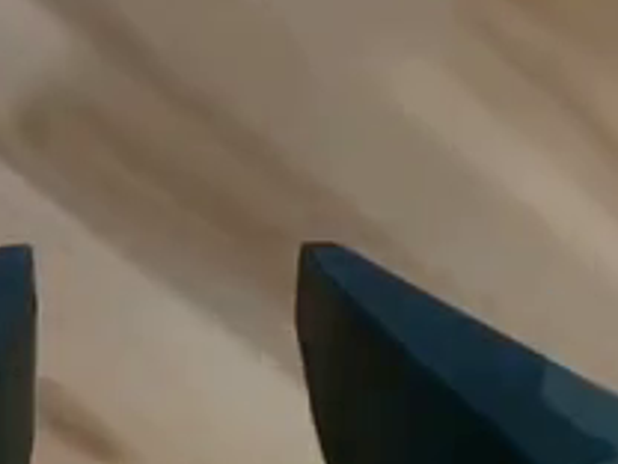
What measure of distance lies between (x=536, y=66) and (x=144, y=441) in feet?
0.543

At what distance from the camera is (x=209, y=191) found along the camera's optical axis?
29.4 centimetres

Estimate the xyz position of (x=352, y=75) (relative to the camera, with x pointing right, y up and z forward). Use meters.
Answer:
(0.012, 0.048, 0.300)

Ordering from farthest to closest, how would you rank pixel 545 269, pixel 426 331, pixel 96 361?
1. pixel 545 269
2. pixel 96 361
3. pixel 426 331

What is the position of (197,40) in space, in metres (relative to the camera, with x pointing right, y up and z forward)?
(-0.033, 0.058, 0.287)

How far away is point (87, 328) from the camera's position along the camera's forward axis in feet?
0.952

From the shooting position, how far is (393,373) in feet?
0.283

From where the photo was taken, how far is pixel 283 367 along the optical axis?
1.005 feet

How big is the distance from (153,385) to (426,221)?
0.097 meters

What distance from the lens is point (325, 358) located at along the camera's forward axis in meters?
0.103

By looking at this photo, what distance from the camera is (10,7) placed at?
0.892 feet

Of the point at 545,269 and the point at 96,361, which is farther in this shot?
the point at 545,269

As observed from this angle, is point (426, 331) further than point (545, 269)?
No

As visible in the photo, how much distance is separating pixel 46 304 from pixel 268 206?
0.074 meters

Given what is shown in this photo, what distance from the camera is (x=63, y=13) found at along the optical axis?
10.87 inches

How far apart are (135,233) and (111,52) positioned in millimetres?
55

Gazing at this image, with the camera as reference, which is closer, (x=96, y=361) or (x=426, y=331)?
(x=426, y=331)

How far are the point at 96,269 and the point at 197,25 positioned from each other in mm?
80

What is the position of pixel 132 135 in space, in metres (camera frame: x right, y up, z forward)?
(-0.053, 0.029, 0.286)

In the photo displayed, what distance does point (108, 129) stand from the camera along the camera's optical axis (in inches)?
11.17

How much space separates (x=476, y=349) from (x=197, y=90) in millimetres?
215

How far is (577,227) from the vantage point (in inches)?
12.74

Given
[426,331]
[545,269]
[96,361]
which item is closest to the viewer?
[426,331]
